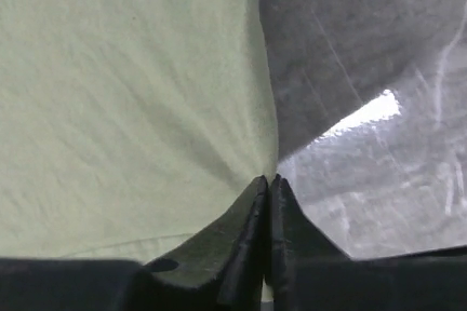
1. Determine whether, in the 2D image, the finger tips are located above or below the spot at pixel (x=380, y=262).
above
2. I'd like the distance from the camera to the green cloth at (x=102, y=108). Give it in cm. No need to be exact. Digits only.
29
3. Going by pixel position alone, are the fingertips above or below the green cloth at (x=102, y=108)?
below
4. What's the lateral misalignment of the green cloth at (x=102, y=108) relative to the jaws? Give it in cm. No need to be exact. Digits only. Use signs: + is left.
+12
